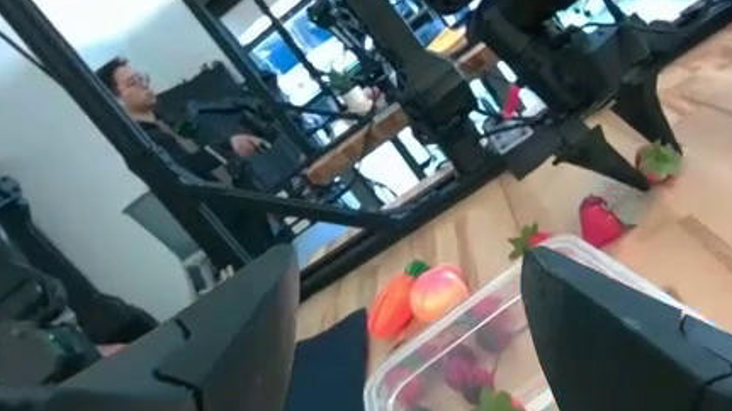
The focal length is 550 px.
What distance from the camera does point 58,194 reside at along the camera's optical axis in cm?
400.4

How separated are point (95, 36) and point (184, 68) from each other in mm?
763

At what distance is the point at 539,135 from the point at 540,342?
1.224 feet

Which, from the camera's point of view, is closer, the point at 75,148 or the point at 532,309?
the point at 532,309

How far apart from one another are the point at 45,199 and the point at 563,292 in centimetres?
461.4

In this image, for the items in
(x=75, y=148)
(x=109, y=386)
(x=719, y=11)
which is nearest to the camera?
(x=109, y=386)

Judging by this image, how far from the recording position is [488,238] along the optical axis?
606 millimetres

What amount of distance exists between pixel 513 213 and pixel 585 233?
0.158 metres

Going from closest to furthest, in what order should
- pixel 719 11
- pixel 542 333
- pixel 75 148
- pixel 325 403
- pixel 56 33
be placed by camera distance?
pixel 542 333 < pixel 325 403 < pixel 719 11 < pixel 56 33 < pixel 75 148

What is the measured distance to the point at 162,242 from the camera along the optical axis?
3.510 metres

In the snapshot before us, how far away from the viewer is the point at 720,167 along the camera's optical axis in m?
0.432

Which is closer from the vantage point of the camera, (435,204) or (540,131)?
(540,131)

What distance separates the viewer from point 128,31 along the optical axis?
13.806 feet

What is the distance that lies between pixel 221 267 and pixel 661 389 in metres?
0.807

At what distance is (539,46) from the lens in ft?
1.484

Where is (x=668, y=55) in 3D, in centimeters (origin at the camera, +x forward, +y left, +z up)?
(65.3, -36.6, 18.2)

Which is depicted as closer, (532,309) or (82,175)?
(532,309)

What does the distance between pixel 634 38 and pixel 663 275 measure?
198 millimetres

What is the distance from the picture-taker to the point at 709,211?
39.8 cm

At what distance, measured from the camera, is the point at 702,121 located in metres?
0.505

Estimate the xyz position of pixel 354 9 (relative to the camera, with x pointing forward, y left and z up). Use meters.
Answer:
(0.672, 0.014, 0.242)

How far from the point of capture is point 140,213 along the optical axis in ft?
11.435

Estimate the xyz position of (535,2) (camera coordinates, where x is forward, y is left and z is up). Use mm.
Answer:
(421, -132, 158)
